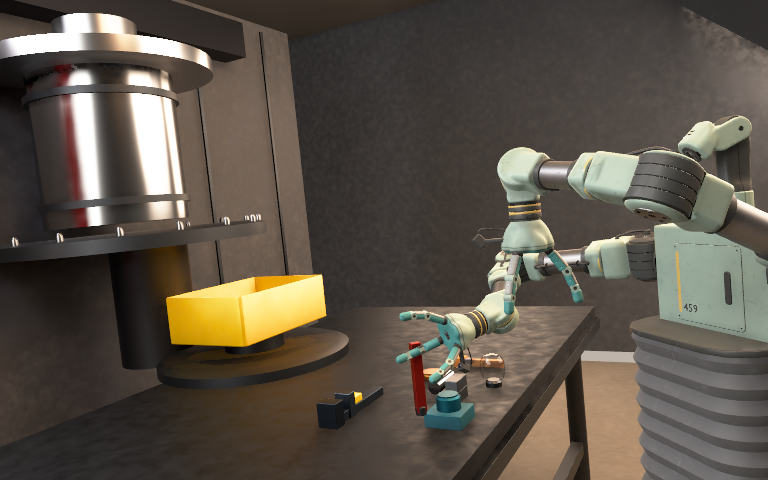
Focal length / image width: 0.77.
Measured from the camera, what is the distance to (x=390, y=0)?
207.85 inches

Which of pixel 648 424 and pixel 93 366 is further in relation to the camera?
pixel 93 366

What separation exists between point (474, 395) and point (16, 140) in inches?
82.63

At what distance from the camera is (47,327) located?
8.263 feet

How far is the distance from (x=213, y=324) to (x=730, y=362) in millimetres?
1666

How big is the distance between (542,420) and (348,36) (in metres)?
4.04

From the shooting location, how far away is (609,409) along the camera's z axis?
373.8 centimetres

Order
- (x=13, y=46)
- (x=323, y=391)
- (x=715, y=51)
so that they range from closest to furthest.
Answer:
(x=323, y=391) < (x=13, y=46) < (x=715, y=51)

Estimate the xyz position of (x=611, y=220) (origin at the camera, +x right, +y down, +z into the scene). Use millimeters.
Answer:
(1866, -160, 4889)

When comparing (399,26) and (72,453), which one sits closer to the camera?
(72,453)

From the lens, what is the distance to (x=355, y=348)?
2.43 metres

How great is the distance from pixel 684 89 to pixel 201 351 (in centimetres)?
403.1

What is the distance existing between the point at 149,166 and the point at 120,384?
3.712 feet

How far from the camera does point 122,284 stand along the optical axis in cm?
242.1

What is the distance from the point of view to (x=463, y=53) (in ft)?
17.51

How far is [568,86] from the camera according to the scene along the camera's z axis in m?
4.94

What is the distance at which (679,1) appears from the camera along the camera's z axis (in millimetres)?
4501

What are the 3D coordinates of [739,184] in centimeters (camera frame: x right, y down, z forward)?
(68.0, -10.6, 114.1)

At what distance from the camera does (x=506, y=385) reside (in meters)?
1.78

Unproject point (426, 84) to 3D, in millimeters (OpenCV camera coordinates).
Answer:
(395, -1444, 5534)

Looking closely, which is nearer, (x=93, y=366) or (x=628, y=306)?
(x=93, y=366)

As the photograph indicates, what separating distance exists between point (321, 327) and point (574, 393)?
1228 mm

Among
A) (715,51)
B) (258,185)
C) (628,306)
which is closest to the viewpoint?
(258,185)
